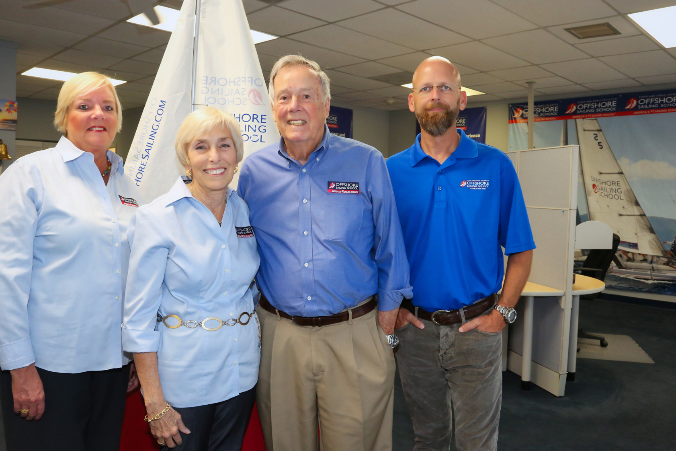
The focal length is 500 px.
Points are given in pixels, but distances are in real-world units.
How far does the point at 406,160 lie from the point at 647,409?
2984 millimetres

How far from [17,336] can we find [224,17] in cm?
148

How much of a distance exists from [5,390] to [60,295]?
1.08ft

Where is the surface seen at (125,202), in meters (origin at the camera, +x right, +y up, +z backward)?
(-0.72, 0.08, -1.67)

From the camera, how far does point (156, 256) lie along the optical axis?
1374 mm

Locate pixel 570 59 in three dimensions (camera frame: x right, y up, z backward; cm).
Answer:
(266, 190, -578)

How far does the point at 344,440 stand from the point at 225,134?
3.49ft

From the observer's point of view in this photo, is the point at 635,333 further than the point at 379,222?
Yes

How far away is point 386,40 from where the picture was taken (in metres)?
5.12

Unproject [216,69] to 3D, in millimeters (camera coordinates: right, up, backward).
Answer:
(-532, 677, -2145)

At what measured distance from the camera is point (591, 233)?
535 cm

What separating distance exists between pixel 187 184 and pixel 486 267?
1.13 m

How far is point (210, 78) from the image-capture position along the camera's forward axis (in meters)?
2.14

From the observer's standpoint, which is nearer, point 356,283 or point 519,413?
point 356,283

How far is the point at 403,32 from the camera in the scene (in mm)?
4828

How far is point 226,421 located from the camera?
59.4 inches

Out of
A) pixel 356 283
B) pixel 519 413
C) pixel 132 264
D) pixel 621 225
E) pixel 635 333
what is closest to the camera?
pixel 132 264

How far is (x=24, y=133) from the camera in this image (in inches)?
349

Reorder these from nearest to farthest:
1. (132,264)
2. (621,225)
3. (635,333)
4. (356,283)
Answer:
(132,264) → (356,283) → (635,333) → (621,225)

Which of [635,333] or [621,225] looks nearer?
[635,333]

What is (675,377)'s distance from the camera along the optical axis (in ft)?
14.2

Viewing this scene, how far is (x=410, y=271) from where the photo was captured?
192 cm

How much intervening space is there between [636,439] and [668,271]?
4.88m
